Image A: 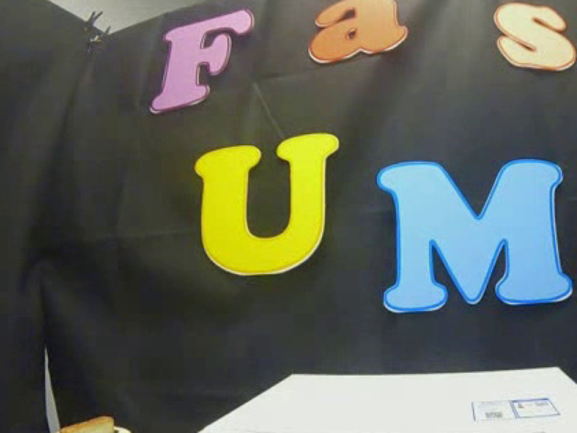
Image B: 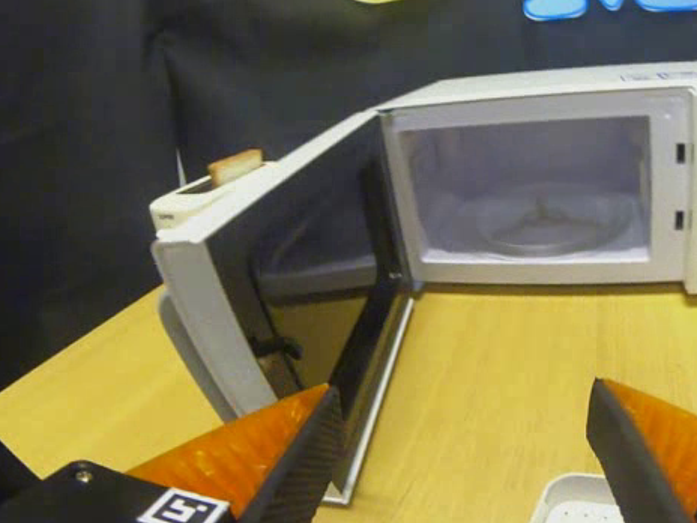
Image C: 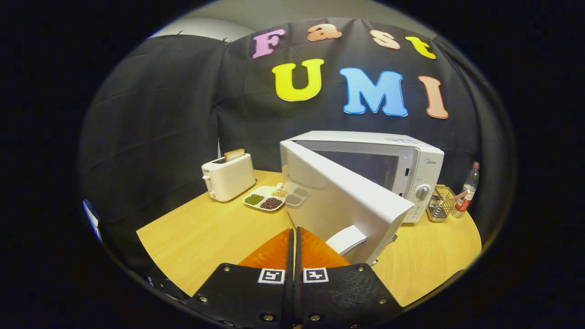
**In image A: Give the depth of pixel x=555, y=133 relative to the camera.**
73.5 centimetres

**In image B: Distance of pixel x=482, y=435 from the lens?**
34.6 centimetres

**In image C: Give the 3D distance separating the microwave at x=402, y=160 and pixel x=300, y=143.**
24.4 centimetres

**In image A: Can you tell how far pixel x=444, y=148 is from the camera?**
79.8 centimetres

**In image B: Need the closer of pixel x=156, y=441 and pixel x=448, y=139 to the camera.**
pixel x=156, y=441

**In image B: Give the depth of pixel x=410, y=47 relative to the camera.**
82.0 centimetres

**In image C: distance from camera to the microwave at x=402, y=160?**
27.4 centimetres

